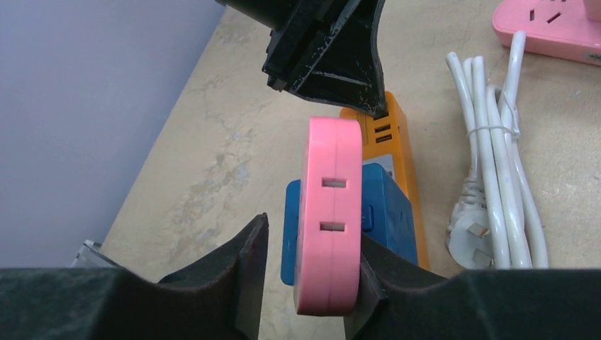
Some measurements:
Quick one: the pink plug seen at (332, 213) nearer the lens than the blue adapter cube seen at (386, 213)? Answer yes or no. yes
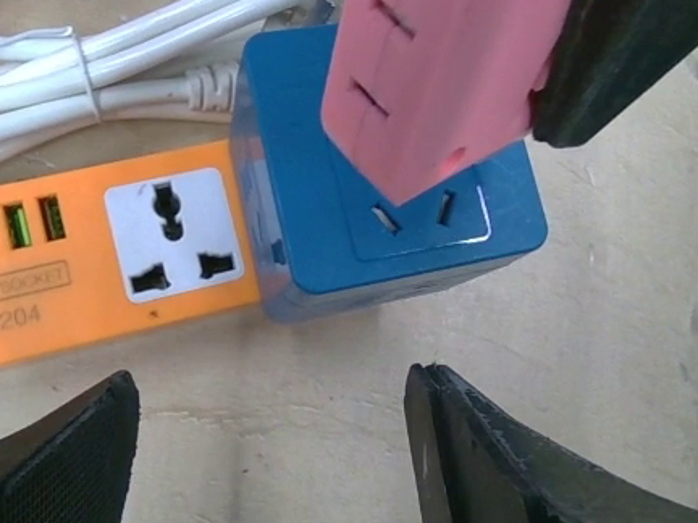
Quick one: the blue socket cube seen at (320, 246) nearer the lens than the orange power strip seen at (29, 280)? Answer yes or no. yes
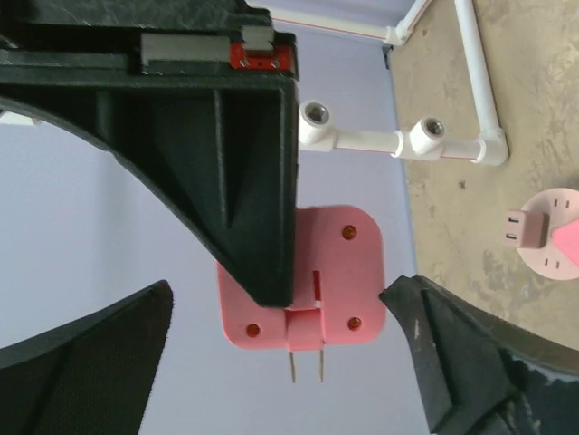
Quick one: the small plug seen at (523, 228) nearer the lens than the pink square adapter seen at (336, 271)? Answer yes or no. no
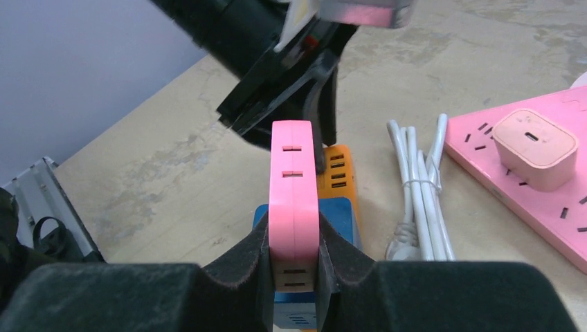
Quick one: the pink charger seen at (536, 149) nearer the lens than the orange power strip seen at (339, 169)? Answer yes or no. yes
